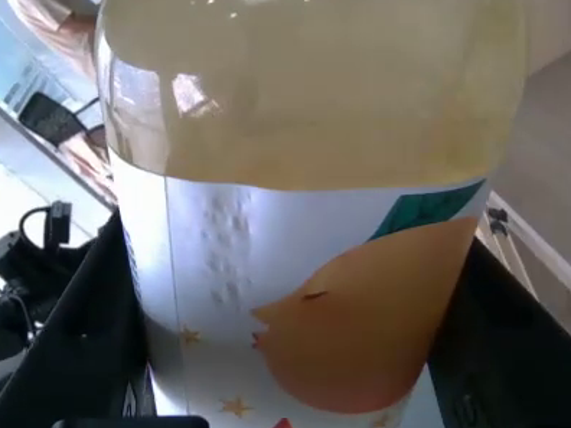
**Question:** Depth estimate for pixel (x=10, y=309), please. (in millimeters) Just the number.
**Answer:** 526

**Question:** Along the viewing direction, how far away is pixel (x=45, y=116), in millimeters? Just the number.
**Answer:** 2447

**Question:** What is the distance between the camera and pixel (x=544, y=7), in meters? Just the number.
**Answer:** 0.704

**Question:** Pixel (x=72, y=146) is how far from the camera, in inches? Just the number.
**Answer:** 94.1

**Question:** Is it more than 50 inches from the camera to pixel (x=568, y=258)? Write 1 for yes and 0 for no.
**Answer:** 0

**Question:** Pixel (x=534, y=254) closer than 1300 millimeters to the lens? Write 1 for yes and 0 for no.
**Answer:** 1

